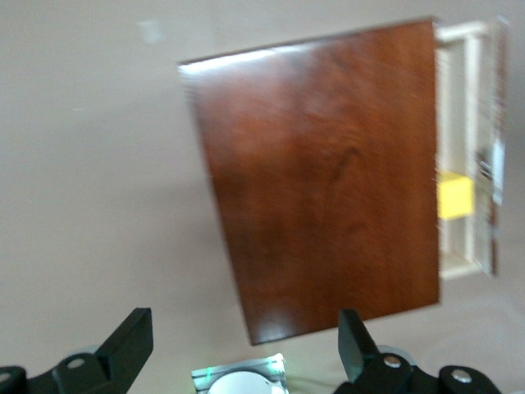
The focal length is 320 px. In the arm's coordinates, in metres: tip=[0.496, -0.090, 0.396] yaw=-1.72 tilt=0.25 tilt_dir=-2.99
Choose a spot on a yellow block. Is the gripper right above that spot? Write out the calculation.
Yellow block: at (454, 186)
Going straight down, the gripper lands at: (241, 201)
Offset right in the image ~ 0.281 m
Offset up in the image ~ -0.011 m (measured parallel to the ground, though from here the point appears above the landing spot)
Image right, in the arm's axes = (cos(yaw), sin(yaw)) = (cos(-1.72), sin(-1.72)) = (-0.149, -0.989)
Image up, in the arm's axes = (-sin(yaw), cos(yaw)) = (0.989, -0.149)
Move = offset right * image right + offset up * image up = 0.281 * (-0.149, -0.989) + (-0.011) * (0.989, -0.149) = (-0.053, -0.276) m
Target = tip + move = (0.496, -0.090) + (-0.053, -0.276) = (0.443, -0.366) m
Distance to move = sqrt((-0.053)**2 + (-0.276)**2) = 0.281 m
Lined up (within 0.02 m)? 0.281 >= 0.02, so no
